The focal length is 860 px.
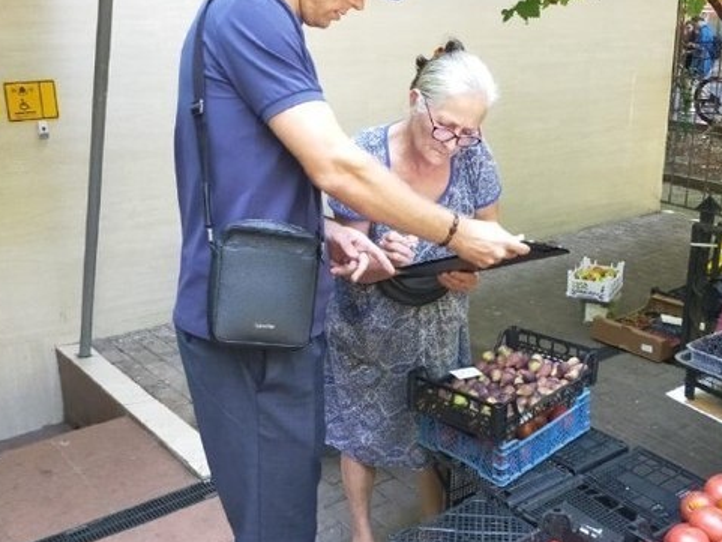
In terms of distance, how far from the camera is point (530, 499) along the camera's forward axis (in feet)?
8.36

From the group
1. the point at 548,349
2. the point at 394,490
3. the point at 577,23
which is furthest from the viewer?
the point at 577,23

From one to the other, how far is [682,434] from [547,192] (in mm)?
3548

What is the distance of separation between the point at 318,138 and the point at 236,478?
88cm

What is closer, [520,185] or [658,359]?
[658,359]

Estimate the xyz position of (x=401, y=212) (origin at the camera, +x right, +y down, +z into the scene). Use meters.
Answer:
(0.09, -0.13, 1.97)

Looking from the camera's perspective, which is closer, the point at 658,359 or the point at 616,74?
the point at 658,359

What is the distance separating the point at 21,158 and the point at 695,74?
10213 mm

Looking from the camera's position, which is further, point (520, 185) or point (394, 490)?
point (520, 185)

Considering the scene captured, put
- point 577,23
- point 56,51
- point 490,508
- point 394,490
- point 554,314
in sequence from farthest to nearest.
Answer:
point 577,23 → point 554,314 → point 56,51 → point 394,490 → point 490,508

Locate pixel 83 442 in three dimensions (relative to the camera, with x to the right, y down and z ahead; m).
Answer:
(-1.31, 0.81, 4.18)

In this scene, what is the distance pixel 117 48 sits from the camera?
16.4 feet

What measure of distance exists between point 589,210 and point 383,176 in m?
6.22

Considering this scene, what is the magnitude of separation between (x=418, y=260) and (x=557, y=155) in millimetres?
4977

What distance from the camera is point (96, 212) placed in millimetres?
4660

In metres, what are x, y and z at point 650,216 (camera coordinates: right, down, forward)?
(2.84, -0.53, 8.22)

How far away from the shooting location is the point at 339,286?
9.04ft

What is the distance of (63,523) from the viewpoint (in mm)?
3568

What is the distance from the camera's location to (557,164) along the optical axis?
7365mm

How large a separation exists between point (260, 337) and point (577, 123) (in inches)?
237

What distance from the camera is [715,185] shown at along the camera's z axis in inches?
370

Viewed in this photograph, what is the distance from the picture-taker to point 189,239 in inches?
80.0

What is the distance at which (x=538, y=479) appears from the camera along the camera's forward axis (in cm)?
264
